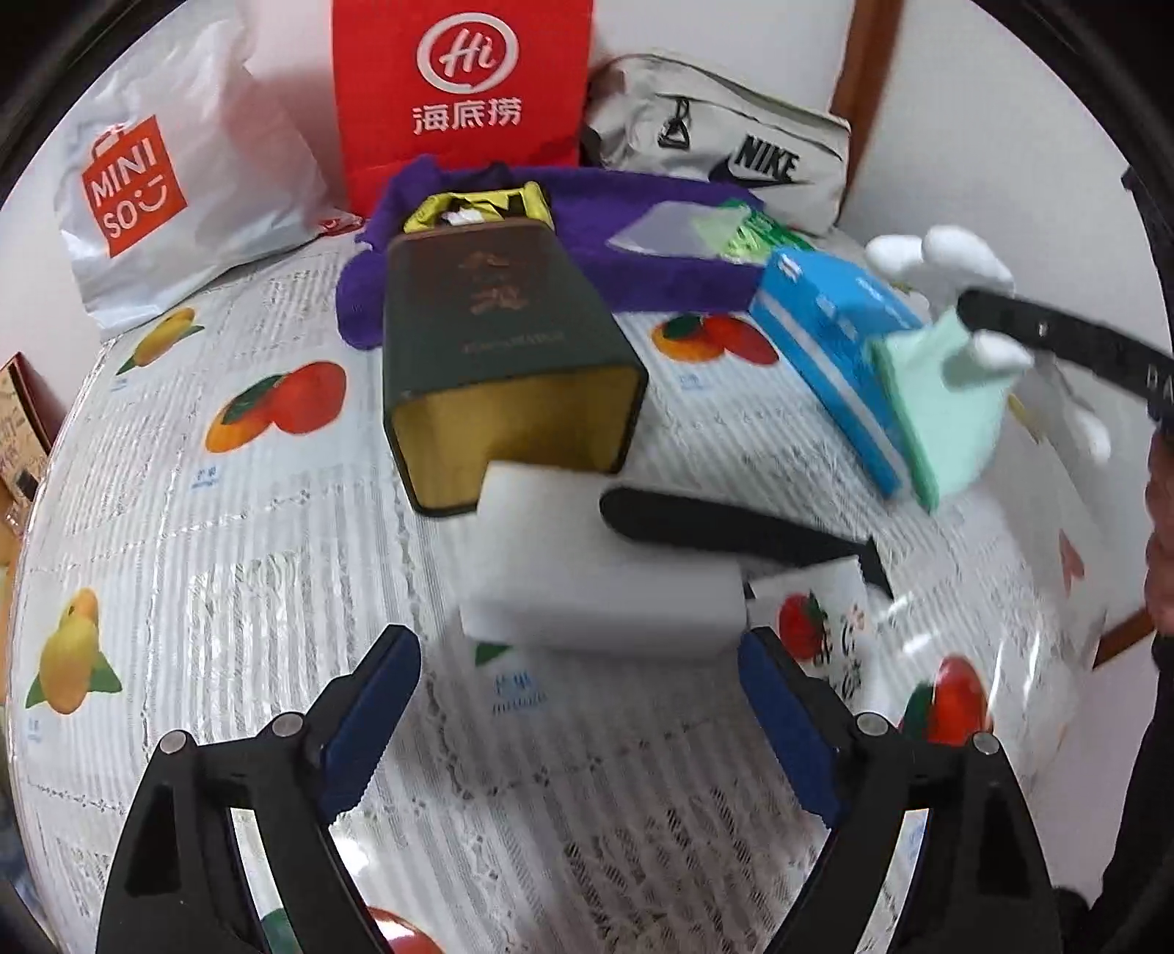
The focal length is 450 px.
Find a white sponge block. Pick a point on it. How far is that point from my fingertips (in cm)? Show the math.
Where the fingertips would meet: at (578, 627), depth ≈ 13.1 cm
White sponge block: at (548, 574), depth ≈ 11.7 cm
Ahead = object depth − fingertip depth = 11.7 − 13.1 = -1.4 cm
Right of the fingertips ≈ -0.8 cm
Down from the fingertips ≈ -1.8 cm
Distance = √(ahead² + right² + down²) = √((-1.4)² + (-0.8)² + (-1.8)²) = 2.4 cm
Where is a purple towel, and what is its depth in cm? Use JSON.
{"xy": [593, 203], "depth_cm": 34.5}
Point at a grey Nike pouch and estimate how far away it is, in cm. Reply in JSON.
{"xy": [731, 144], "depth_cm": 32.9}
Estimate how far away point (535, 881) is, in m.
0.10
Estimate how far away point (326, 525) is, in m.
0.15
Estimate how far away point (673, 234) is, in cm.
29.8
